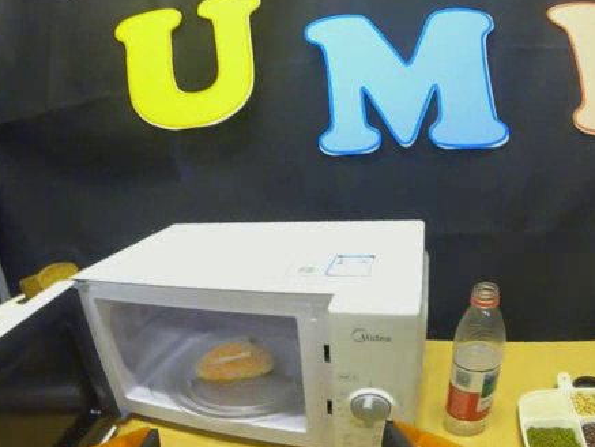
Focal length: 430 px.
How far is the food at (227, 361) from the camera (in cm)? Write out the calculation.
Real size ~ 10.7 cm
Edges: (199, 361), (272, 361)
Apparent size = 272 - 199 = 73 px
Distance from the camera = focal length * real size / apparent size = 430 * 10.7 / 73 = 63.0 cm
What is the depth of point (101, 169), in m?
0.905
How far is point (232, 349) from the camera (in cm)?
62.6
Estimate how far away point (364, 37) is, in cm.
67.1
